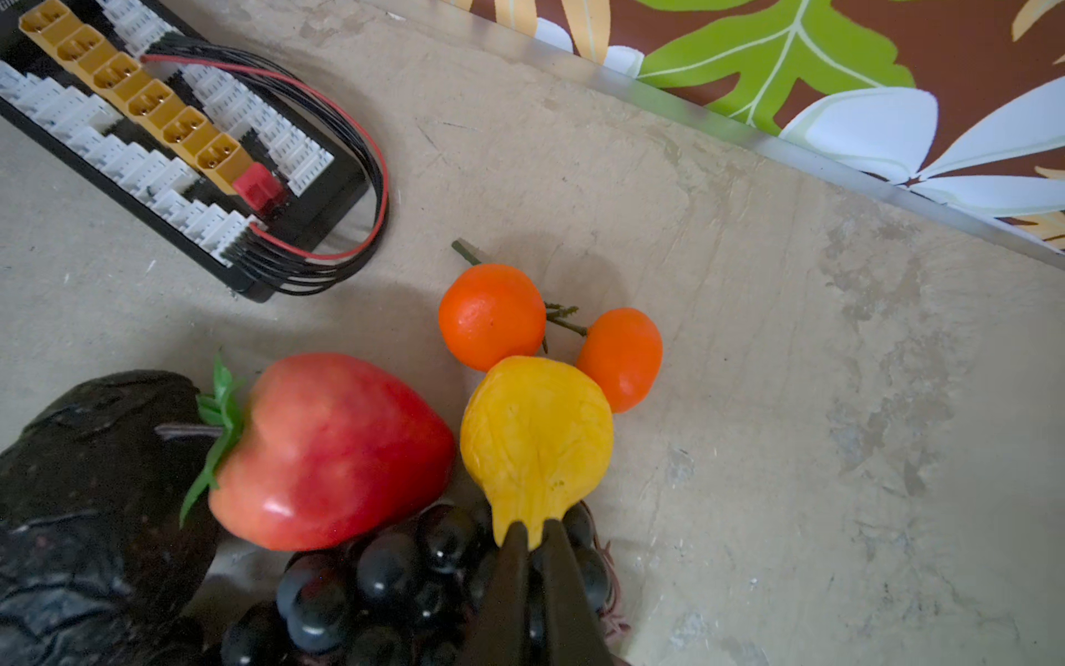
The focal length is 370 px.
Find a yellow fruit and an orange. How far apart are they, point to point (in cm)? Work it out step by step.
Yellow fruit: pixel (538, 422), depth ≈ 12.0 cm
Orange: pixel (493, 313), depth ≈ 14.1 cm
Gap in the image plane ≈ 3.7 cm
Depth gap = 14.1 - 12.0 = 2.1 cm
Total distance = √(gap in the image plane² + depth gap²) = √(3.7² + 2.1²) = 4.3 cm
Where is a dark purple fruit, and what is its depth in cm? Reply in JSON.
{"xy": [253, 641], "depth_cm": 11.1}
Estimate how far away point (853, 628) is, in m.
0.20
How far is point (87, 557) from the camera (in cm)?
9.1
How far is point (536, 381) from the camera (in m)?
0.13
